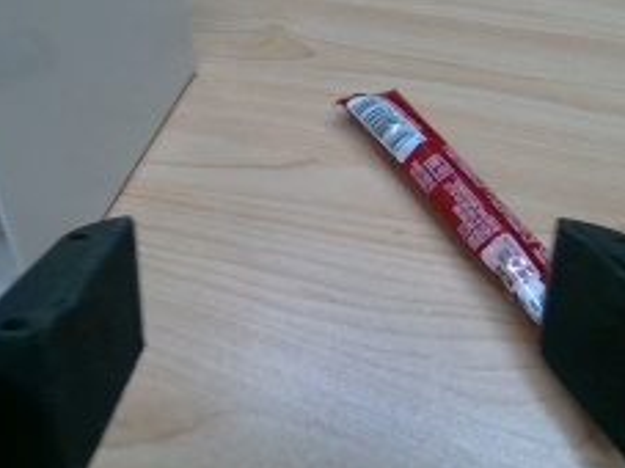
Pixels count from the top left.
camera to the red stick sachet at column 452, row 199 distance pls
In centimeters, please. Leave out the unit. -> 18.8
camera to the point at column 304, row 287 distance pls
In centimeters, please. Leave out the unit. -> 18.5
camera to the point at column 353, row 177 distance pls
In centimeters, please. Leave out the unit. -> 21.2
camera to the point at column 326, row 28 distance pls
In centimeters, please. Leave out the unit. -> 26.9
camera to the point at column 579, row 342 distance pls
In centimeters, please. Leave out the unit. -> 9.4
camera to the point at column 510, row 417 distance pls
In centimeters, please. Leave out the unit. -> 16.0
